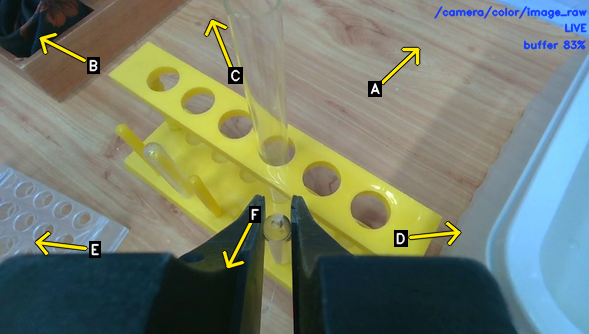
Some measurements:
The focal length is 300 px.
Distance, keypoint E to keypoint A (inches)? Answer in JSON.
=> {"result_in": 16.1}
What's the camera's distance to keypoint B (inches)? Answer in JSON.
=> {"result_in": 10.4}
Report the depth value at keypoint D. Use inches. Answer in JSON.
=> {"result_in": 8.6}
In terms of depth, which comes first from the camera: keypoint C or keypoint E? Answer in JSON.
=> {"result": "keypoint E"}
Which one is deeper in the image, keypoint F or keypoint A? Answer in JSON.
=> {"result": "keypoint A"}
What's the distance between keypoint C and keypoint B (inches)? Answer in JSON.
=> {"result_in": 6.6}
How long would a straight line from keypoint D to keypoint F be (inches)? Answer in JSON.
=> {"result_in": 8.1}
